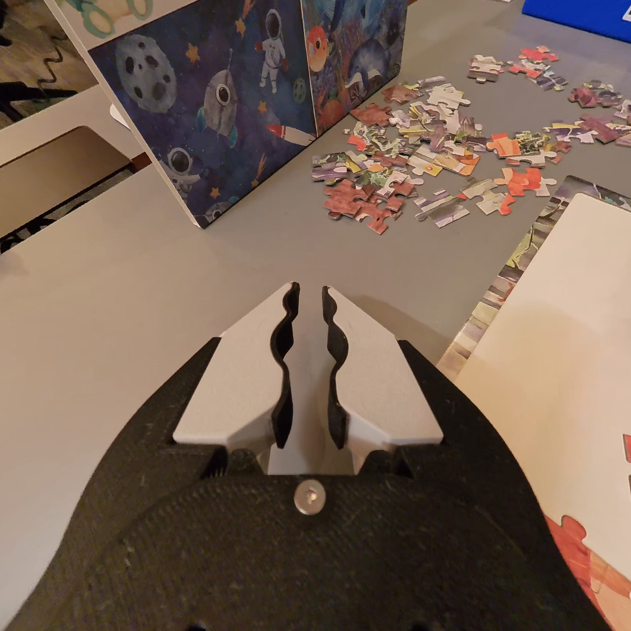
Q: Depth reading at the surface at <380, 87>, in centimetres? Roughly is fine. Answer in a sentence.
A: Measured from the camera, the surface at <380, 87> is 30 cm away.
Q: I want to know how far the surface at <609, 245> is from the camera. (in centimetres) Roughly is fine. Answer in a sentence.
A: The image puts the surface at <609, 245> at a depth of 20 cm.
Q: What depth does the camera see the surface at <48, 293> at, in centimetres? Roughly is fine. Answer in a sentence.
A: By my estimate, the surface at <48, 293> is 20 cm from the camera.
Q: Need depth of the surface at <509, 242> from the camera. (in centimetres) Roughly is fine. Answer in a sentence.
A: From the lens, the surface at <509, 242> is about 20 cm away.
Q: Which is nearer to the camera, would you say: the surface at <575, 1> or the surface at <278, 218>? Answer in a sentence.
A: Comparing the surface at <575, 1> with the surface at <278, 218>, the nearer to the camera is the surface at <278, 218>.
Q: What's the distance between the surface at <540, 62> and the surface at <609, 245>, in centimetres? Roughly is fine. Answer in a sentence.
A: distance from the surface at <540, 62> to the surface at <609, 245> is roughly 27 cm
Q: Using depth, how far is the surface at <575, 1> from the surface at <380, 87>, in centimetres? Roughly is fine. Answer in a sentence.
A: distance from the surface at <575, 1> to the surface at <380, 87> is roughly 28 cm
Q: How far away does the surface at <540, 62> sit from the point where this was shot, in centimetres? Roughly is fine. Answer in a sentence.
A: In camera coordinates, the surface at <540, 62> has a depth of 31 cm.
